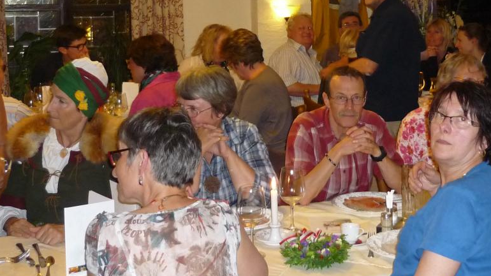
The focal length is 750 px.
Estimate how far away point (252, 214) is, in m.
2.74
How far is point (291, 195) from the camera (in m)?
2.78
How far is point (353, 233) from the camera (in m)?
2.75
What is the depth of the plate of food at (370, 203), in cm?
322.7
